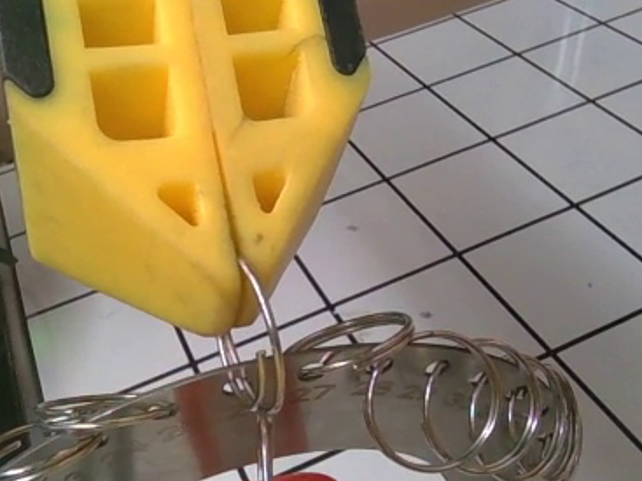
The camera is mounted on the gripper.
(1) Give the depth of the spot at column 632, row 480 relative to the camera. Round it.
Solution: From where the picture was taken, the spot at column 632, row 480 is about 37 cm away.
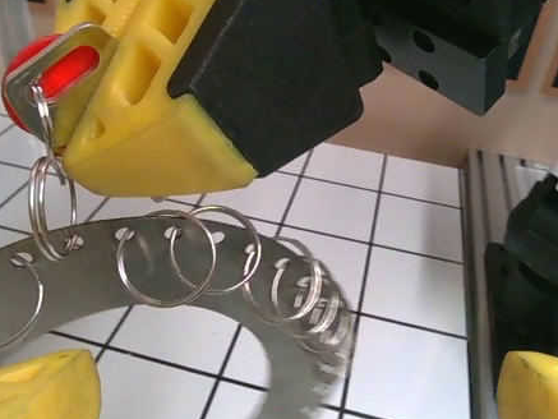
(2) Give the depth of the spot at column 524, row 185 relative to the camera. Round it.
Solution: From where the picture was taken, the spot at column 524, row 185 is about 66 cm away.
